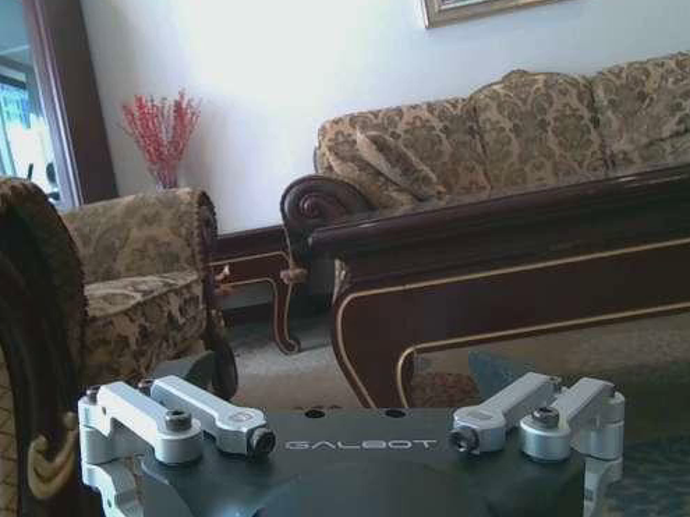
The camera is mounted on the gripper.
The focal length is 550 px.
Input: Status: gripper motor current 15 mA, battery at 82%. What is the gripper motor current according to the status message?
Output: The gripper motor current is 15 mA.
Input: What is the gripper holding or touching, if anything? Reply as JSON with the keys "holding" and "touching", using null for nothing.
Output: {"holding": null, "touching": null}
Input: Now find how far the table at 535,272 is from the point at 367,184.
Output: Approximately 1.32 m.
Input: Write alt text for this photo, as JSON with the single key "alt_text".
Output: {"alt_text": "View over a robot gripper of a living room with ornate patterned seating, dark carved wooden furniture and a white wall."}
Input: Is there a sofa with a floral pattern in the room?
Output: Yes, there is.
